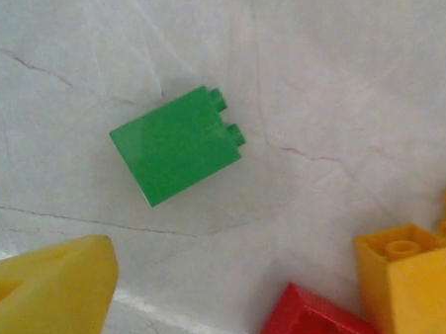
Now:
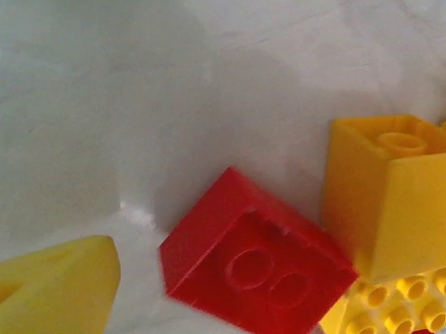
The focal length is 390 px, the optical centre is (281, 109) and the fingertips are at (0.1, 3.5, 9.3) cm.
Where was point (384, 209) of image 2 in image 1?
[392, 300]
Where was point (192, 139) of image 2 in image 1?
[263, 267]
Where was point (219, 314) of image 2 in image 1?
out of view
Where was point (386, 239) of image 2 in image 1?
[400, 322]
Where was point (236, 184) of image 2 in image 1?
[296, 293]
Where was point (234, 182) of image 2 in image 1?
[294, 292]
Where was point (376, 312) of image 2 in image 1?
out of view
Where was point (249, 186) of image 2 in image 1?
[305, 293]
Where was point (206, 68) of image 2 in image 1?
[264, 220]
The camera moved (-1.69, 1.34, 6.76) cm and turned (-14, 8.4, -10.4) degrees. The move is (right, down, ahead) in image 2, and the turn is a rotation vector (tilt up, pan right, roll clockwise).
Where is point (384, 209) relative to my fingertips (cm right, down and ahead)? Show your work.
Match in image 1: (392, 300)
Lens distortion: small
With the camera's turn undone = (392, 300) rotated by (14, -8.4, 10.4) degrees = (302, 200)
Parallax in x = 302 - 384 = -82 px
Pixels from centre = 302 - 281 = 21 px
Depth = (focal length × move right - pixels from centre × move ahead) / parallax = (390 × (-1.69) - 21 × 6.76) / (-82) = (-659.1 - 141.96) / (-82) = -801.06 / (-82) = 9.8 cm
Right of the camera = (x - centre x) × depth / focal length = (384 - 281) × 9.8 / 390 = 2.6 cm
Down from the camera = (y - centre y) × depth / focal length = (209 - 109) × 9.8 / 390 = 2.5 cm
From the fingertips = (right, down, depth) - fingertips = (2.6, 2.5, 9.8) - (0.1, 3.5, 9.3) = (2.5, -1.0, 0.5) cm
Would the fingertips close on that exact spot? maybe
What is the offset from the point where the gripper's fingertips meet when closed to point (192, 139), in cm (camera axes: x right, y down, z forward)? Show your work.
Match in image 1: (263, 267)
Lens distortion: small, but there's too little parallax to triangulate reliably
Estimated depth ≈ 10.7 cm
Right of the camera = (x - centre x) × depth / focal length = (192 - 281) × 10.7 / 390 = -2.4 cm
Down from the camera = (y - centre y) × depth / focal length = (139 - 109) × 10.7 / 390 = 0.8 cm
From the fingertips = (right, down, depth) - fingertips = (-2.4, 0.8, 10.7) - (0.1, 3.5, 9.3) = (-2.5, -2.7, 1.4) cm
Would the fingertips close on that exact spot? no
